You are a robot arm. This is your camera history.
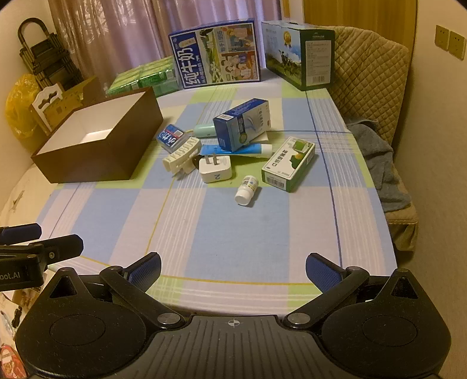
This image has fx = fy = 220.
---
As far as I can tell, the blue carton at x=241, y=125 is 40.8 centimeters from the camera.
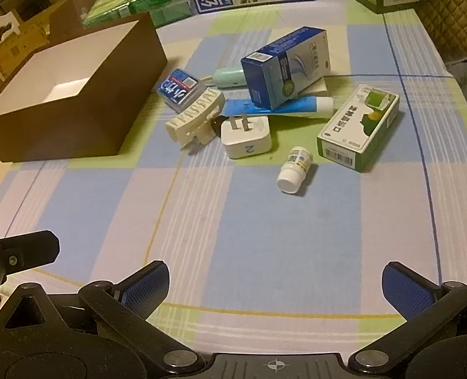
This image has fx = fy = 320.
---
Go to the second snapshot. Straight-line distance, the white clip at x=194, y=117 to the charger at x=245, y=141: 7.9 centimeters.
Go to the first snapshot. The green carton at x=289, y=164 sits 38.0 centimeters from the camera.
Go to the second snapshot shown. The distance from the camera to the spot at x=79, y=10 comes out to 170.5 centimeters.
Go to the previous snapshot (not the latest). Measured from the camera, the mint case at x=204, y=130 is 51.3 centimeters away.
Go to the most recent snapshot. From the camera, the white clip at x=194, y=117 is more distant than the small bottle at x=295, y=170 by 7.2 centimeters.
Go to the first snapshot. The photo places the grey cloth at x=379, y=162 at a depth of 71.0 centimeters.
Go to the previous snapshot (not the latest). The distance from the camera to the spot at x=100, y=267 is 32.6 centimeters.
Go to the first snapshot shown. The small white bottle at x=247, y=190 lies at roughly 36.2 centimeters from the camera.
